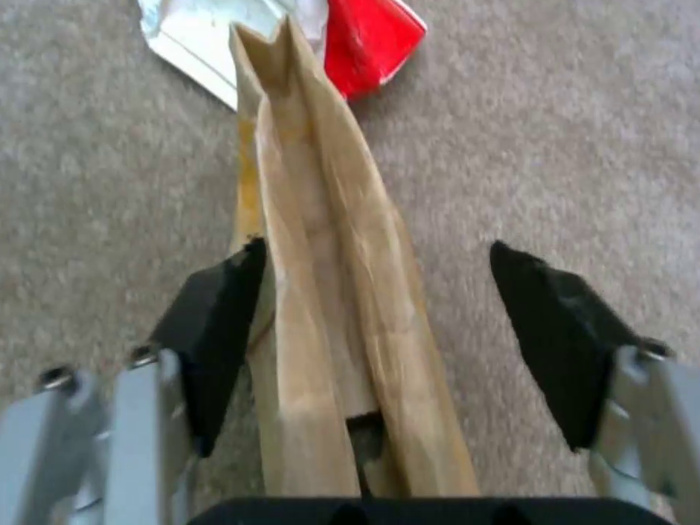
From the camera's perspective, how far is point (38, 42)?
0.490 feet

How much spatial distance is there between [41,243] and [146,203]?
0.111 feet

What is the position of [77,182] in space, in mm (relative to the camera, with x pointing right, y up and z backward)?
(-101, 22, -134)

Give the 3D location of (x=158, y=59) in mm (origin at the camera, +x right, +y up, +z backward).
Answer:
(-85, 68, -161)

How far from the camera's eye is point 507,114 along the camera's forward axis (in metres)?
0.201

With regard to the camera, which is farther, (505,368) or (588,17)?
(588,17)

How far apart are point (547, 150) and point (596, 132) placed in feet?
0.138

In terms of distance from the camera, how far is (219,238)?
0.140 metres

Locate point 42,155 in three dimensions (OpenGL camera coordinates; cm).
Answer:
(-11.4, 3.0, -13.5)

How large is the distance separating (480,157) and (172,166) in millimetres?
146

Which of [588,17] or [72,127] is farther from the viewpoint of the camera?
[588,17]

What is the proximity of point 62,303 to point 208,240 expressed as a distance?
4.8 centimetres

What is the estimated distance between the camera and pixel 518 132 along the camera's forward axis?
7.80 inches

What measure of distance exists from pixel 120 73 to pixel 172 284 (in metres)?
0.077

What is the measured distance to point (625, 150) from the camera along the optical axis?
0.214 m

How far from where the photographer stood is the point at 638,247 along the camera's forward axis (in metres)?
0.190

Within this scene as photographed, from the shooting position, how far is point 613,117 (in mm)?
222

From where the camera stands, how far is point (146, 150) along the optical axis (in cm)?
14.4

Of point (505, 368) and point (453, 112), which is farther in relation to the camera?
point (453, 112)

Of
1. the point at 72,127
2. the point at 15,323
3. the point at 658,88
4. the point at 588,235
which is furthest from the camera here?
the point at 658,88

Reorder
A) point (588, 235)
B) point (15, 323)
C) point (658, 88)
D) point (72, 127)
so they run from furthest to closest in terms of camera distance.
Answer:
point (658, 88) → point (588, 235) → point (72, 127) → point (15, 323)

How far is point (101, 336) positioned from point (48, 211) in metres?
0.041

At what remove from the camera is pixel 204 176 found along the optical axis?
14.6 cm
